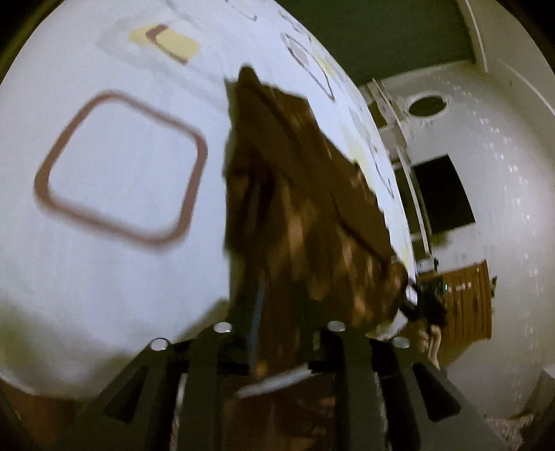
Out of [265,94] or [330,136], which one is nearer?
[265,94]

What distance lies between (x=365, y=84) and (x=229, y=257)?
329.7cm

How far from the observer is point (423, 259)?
1.48 metres

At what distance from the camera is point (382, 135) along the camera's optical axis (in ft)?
6.59

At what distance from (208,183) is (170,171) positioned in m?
0.03

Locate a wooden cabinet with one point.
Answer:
[468,301]

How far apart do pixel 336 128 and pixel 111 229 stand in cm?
47.0

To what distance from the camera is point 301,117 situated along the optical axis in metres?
0.23

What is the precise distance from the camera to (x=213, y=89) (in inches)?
6.31

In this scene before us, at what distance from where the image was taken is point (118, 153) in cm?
8.9

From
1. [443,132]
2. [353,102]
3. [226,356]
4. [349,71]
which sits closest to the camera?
[226,356]

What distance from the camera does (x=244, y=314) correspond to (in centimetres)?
8.1

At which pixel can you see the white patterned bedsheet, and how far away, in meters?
(121,271), 0.082 meters

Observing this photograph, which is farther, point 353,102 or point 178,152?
point 353,102

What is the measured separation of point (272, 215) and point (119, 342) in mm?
123

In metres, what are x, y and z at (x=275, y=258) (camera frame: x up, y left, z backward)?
(-0.016, 0.003, -0.139)

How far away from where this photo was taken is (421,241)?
1501 millimetres

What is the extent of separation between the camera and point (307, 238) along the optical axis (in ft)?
0.54

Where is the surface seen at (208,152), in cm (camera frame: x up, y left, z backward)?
(6.0, 5.2, -14.2)

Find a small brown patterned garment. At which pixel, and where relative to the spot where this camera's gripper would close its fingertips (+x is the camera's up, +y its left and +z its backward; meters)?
(305, 207), offset (0.056, -0.022, -0.041)
